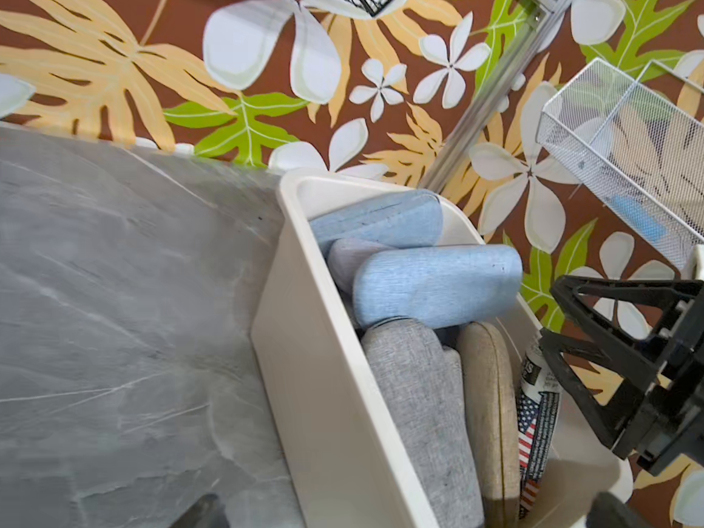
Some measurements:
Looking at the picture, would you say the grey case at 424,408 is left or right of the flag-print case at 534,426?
left
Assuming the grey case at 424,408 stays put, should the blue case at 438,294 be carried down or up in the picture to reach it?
down
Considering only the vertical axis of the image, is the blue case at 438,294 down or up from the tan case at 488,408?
up
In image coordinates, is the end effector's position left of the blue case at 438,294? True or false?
true
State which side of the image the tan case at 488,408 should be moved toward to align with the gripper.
left
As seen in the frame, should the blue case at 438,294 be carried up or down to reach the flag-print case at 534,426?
down
